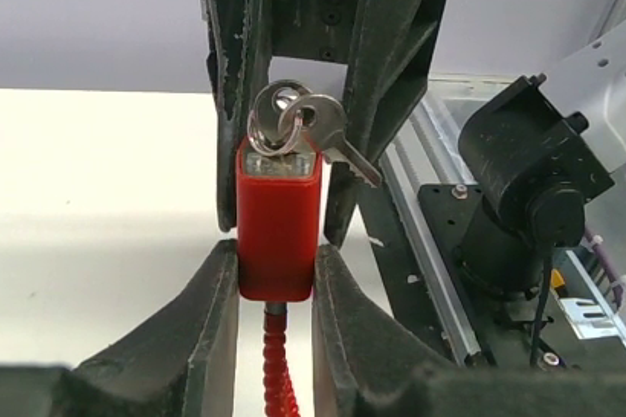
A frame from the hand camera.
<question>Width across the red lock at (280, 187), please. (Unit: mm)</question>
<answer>My estimate is 17 millimeters.</answer>
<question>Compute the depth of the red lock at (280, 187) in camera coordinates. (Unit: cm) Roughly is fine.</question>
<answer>Close to 12 centimeters.</answer>
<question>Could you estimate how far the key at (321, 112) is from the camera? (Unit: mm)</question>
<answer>The key at (321, 112) sits about 129 millimeters away.</answer>
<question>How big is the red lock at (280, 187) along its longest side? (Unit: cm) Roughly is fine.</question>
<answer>around 3 centimeters</answer>
